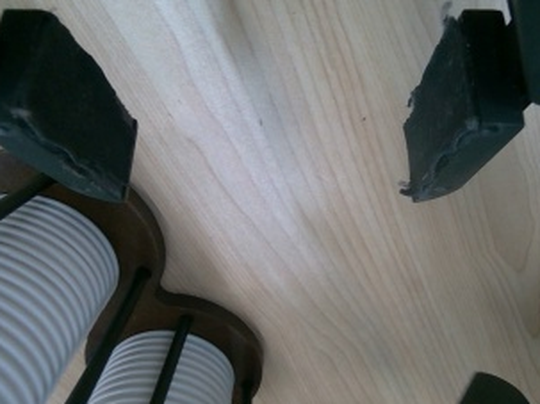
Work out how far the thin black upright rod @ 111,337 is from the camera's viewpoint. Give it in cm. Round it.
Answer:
17 cm
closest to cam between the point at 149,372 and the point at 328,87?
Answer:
The point at 328,87
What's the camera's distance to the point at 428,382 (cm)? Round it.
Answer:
26 cm
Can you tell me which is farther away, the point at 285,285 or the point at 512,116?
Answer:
The point at 285,285
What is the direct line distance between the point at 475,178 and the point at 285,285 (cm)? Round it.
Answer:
12 cm
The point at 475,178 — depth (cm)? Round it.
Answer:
19 cm
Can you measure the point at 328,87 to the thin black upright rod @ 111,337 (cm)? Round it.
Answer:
14 cm
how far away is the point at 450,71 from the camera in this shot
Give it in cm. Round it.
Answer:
7 cm
